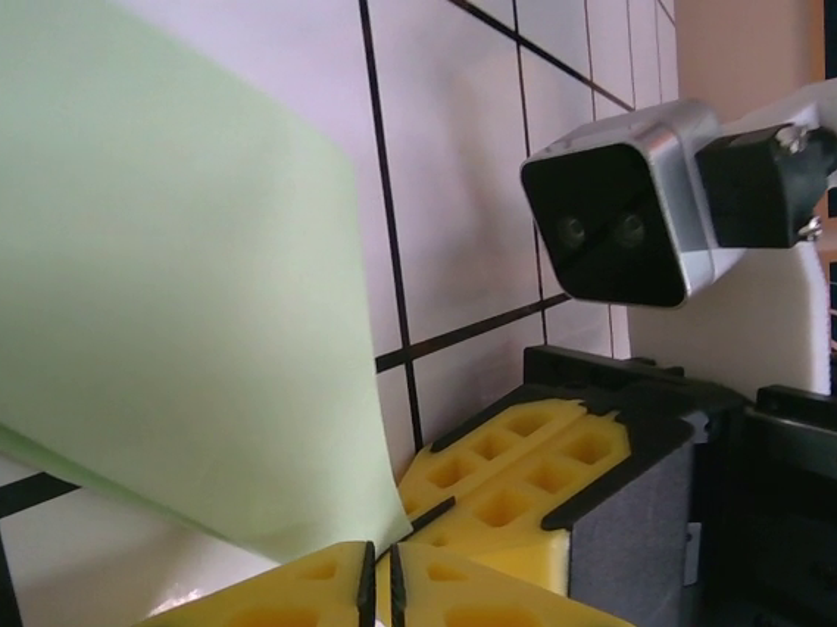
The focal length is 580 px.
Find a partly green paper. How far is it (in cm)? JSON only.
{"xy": [137, 312], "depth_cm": 8.9}
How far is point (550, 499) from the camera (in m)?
0.116
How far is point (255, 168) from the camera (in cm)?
10.9
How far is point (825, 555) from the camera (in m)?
0.118
